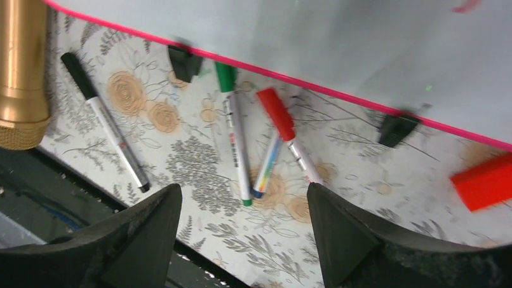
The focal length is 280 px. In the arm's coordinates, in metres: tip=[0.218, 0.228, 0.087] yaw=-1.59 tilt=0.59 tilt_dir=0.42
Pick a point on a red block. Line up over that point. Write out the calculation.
Red block: at (483, 184)
Spot straight below the gripper: (270, 147)
Gap right in the picture ≈ 0.143 m
Gap up in the picture ≈ -0.013 m
Picture right, in the arm's axes = (cos(yaw), sin(yaw)) = (cos(-1.59), sin(-1.59)) = (-0.019, -1.000)
Picture up, in the arm's axes = (-sin(yaw), cos(yaw)) = (1.000, -0.019)
Move = gap right × picture right + gap up × picture up = 0.143 × (-0.019, -1.000) + (-0.013) × (1.000, -0.019) = (-0.016, -0.143) m
Goal = tip + move = (0.218, 0.228) + (-0.016, -0.143) = (0.202, 0.085) m
Length of the move = √((-0.016)² + (-0.143)²) = 0.144 m
Lined up to begin with (within 0.02 m)? 0.144 ≥ 0.02, so no
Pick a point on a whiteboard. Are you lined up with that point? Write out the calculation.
Whiteboard: at (391, 54)
Spot straight below the gripper: (270, 147)
Gap right in the picture ≈ 0.070 m
Gap up in the picture ≈ 0.068 m
Picture right, in the arm's axes = (cos(yaw), sin(yaw)) = (cos(-1.59), sin(-1.59)) = (-0.019, -1.000)
Picture up, in the arm's axes = (-sin(yaw), cos(yaw)) = (1.000, -0.019)
Move = gap right × picture right + gap up × picture up = 0.070 × (-0.019, -1.000) + 0.068 × (1.000, -0.019) = (0.067, -0.071) m
Goal = tip + move = (0.218, 0.228) + (0.067, -0.071) = (0.285, 0.157) m
Length of the move = √(0.067² + (-0.071)²) = 0.098 m
Lined up (within 0.02 m)? 0.098 ≥ 0.02, so no
